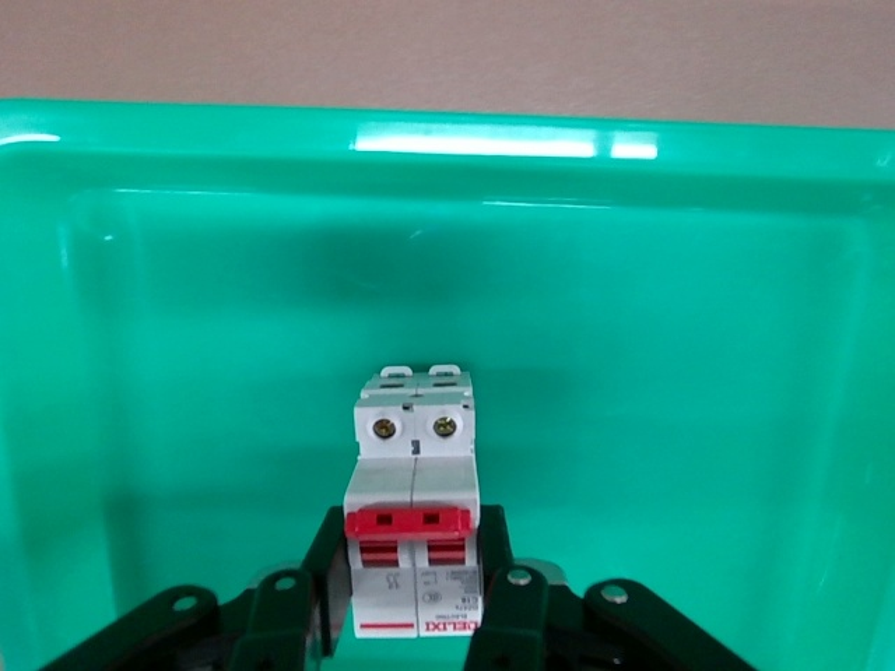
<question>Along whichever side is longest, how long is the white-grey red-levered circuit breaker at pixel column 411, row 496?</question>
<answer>I'd say 0.084 m.</answer>
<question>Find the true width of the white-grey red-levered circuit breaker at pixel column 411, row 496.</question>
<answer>Approximately 0.035 m.</answer>
